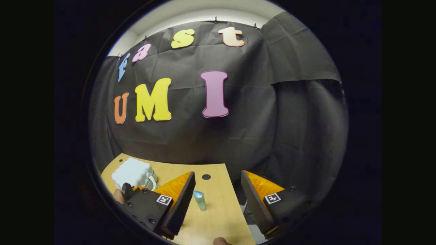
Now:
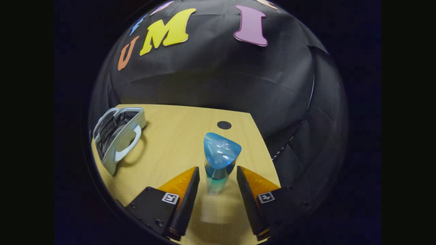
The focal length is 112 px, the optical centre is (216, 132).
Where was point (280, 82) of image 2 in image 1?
[245, 139]
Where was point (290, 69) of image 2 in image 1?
[252, 125]
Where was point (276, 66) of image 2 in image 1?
[239, 126]
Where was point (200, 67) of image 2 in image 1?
[181, 139]
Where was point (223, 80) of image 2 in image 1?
[199, 147]
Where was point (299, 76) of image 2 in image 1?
[262, 127]
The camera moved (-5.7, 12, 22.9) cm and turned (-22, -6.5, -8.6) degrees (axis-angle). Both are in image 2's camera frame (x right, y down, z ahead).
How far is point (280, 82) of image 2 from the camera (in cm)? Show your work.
Match in image 1: (245, 139)
Lens distortion: too large to triangulate
Estimated depth: about 50.7 cm
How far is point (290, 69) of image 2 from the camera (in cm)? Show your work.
Match in image 1: (252, 125)
Lens distortion: too large to triangulate
Estimated depth: about 44.2 cm
